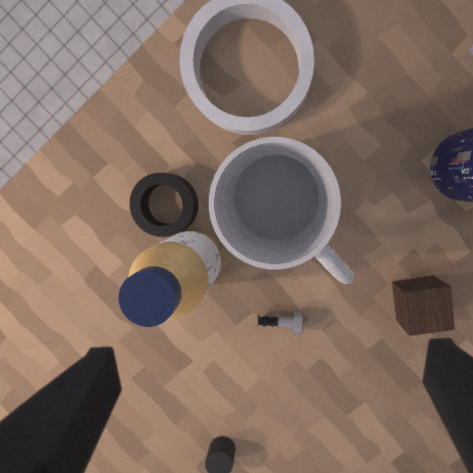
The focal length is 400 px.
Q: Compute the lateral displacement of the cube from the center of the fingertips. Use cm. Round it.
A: 11 centimeters right, more or less.
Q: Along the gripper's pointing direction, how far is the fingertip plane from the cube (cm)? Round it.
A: About 17 centimeters, forward only.
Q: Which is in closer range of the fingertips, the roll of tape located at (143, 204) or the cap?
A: The roll of tape is the closer one.
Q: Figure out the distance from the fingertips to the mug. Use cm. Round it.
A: My estimate: 22 centimeters.
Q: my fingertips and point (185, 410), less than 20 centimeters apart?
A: no
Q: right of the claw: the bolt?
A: yes
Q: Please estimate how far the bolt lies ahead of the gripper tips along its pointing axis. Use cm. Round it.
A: Approx. 19 centimeters.
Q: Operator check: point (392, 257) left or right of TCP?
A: Should be right.
